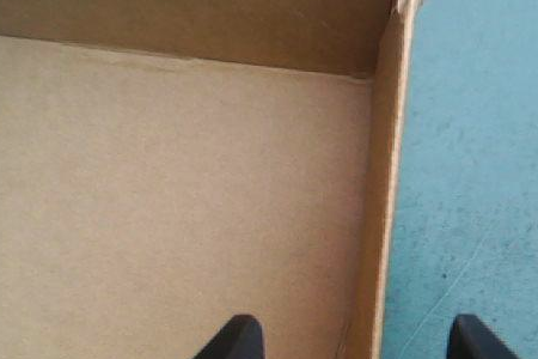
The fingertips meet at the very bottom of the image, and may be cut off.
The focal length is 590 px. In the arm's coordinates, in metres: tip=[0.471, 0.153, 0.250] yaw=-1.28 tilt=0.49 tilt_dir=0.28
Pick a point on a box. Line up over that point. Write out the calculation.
Box: at (183, 109)
Spot straight below the gripper: (344, 311)
Gap right in the image ≈ -0.080 m
Gap up in the image ≈ 0.096 m
Image right, in the arm's axes = (cos(yaw), sin(yaw)) = (cos(-1.28), sin(-1.28)) = (0.287, -0.958)
Image up, in the arm's axes = (-sin(yaw), cos(yaw)) = (0.958, 0.287)
Move = gap right × image right + gap up × image up = -0.080 × (0.287, -0.958) + 0.096 × (0.958, 0.287) = (0.069, 0.104) m
New position = tip + move = (0.471, 0.153) + (0.069, 0.104) = (0.540, 0.257) m
Distance to move = √(0.069² + 0.104²) = 0.125 m
Lined up to begin with (within 0.02 m)? 0.125 ≥ 0.02, so no
